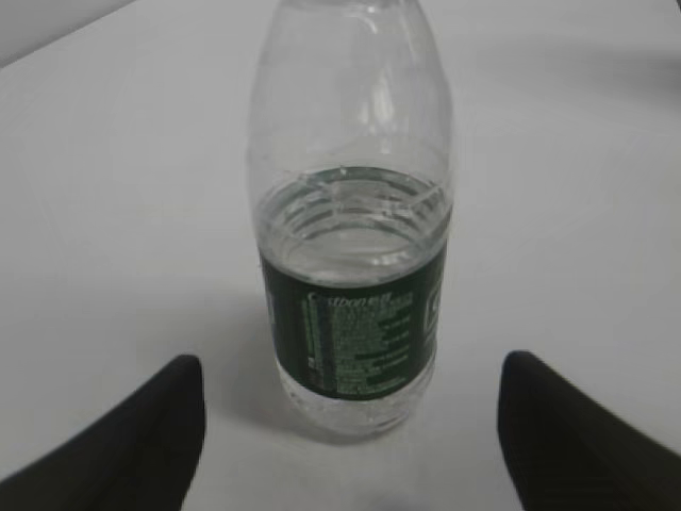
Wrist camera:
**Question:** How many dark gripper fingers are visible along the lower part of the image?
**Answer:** Two gripper fingers

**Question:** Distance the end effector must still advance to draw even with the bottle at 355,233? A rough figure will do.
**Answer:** 4 centimetres ahead.

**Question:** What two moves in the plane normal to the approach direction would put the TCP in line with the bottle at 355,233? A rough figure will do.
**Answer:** Go 0 centimetres right and 2 centimetres up.

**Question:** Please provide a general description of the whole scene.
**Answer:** A clear plastic bottle with a dark green label stands upright on a plain, pale surface. Two dark, blurred gripper fingers extend into view from the lower left and lower right corners.

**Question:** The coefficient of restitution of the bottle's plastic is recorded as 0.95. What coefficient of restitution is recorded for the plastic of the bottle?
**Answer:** The recorded coefficient of restitution for the bottle's plastic is 0.95.

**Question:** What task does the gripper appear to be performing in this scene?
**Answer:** The gripper appears to be approaching a plastic bottle in order to grasp it.

